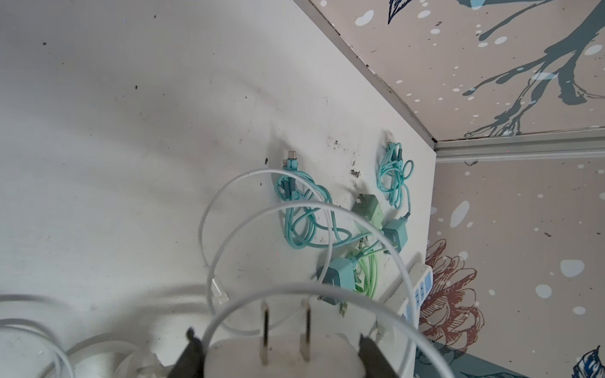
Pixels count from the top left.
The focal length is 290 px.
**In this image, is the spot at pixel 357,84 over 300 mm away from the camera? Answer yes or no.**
yes

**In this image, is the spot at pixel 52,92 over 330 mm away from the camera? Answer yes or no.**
no

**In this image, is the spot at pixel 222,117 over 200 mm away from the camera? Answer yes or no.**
yes

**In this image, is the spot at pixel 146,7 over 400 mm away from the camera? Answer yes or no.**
no

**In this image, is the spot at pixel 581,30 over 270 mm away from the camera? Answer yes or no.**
yes

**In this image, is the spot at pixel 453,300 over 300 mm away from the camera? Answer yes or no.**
yes

